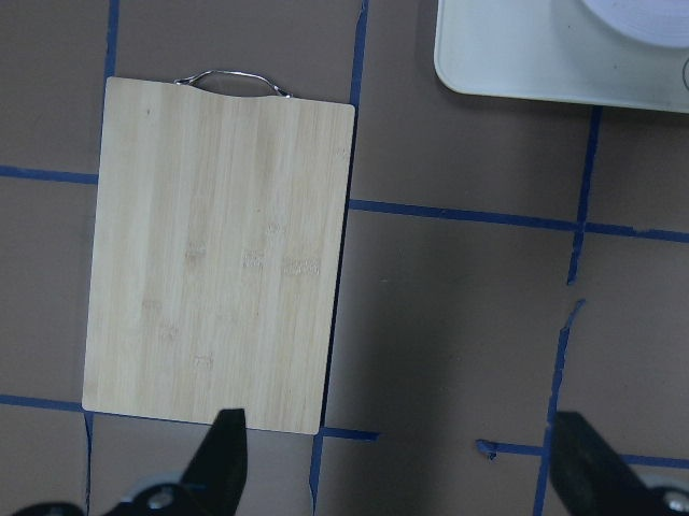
The real-world distance between the tray @ (538, 65) and the board @ (221, 247) is approximately 14.2 inches.
For the board, the width is 9.7 inches.
From the look of it, the tray is 19.2 inches from the camera.
